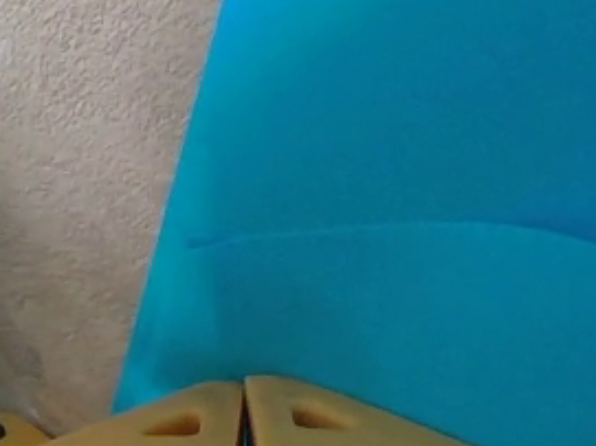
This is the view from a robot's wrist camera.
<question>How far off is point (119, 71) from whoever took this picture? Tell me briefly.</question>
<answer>The depth of point (119, 71) is 80 mm.</answer>
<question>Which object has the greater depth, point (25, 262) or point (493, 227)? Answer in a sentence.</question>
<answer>Of point (25, 262) and point (493, 227), the more remote from the camera is point (25, 262).</answer>
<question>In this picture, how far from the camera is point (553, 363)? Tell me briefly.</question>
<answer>The distance from the camera to point (553, 363) is 67 mm.</answer>
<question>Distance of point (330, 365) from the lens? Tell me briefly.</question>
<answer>Point (330, 365) is at a depth of 83 mm.</answer>
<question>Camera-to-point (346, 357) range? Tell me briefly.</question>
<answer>The camera is separated from point (346, 357) by 81 mm.</answer>
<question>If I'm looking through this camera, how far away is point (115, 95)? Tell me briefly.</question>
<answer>Judging by eye, point (115, 95) is 82 mm from the camera.</answer>
